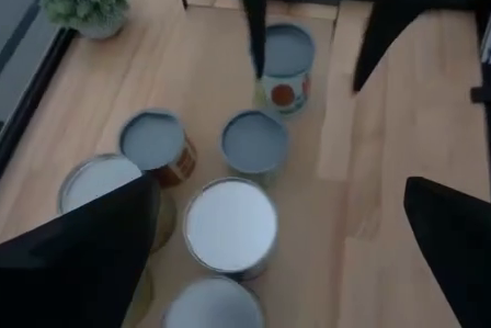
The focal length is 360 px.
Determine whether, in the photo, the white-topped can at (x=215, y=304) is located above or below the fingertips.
below

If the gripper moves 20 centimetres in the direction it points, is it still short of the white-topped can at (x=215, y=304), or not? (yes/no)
no

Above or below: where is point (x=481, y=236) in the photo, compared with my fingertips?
below

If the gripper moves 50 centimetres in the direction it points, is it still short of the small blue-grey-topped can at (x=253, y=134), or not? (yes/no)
no

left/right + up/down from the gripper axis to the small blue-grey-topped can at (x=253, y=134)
left by 1.5 centimetres, then down by 5.9 centimetres

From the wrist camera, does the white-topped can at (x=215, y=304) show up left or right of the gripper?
left

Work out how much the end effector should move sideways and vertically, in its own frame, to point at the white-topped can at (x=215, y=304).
left by 3.9 centimetres, then down by 13.1 centimetres

